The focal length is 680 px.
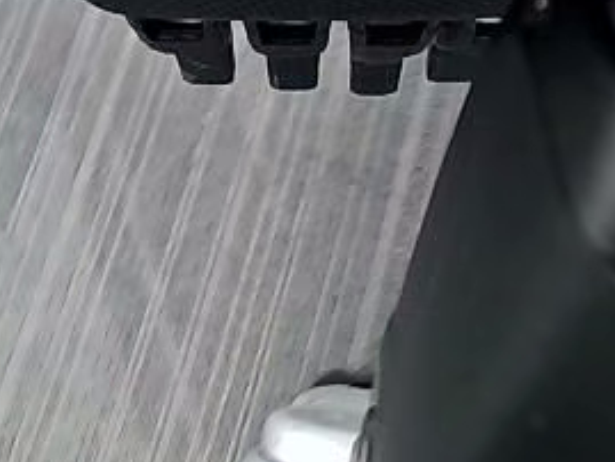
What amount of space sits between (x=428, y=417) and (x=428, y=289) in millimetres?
15

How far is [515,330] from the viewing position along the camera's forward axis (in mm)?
68

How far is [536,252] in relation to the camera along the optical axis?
0.065 meters

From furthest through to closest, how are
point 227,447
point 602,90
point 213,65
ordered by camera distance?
point 227,447 → point 213,65 → point 602,90

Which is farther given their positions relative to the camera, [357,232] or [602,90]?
[357,232]

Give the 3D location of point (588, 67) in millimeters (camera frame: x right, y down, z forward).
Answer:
(25, -14, 59)

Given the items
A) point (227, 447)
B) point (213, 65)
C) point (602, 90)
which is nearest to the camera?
point (602, 90)

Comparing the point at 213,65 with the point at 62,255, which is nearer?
the point at 213,65

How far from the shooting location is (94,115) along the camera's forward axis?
2.313ft

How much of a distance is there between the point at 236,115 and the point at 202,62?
570 millimetres

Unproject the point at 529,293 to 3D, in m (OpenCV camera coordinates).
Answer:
(0.021, 0.006, 0.066)

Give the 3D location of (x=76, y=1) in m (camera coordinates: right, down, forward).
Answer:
(-0.248, -0.246, 0.727)

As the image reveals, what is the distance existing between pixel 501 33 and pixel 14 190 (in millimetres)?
701

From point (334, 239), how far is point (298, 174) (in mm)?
74

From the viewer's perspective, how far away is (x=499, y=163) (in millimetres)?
70

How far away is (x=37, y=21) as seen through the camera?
726 millimetres

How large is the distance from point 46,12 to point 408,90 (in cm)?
39.3

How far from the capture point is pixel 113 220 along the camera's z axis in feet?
2.255

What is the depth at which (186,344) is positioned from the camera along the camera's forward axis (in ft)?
2.178

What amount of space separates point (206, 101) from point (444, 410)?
0.647 meters

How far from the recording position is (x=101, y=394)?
0.664 meters

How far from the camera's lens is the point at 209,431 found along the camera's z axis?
0.651 meters
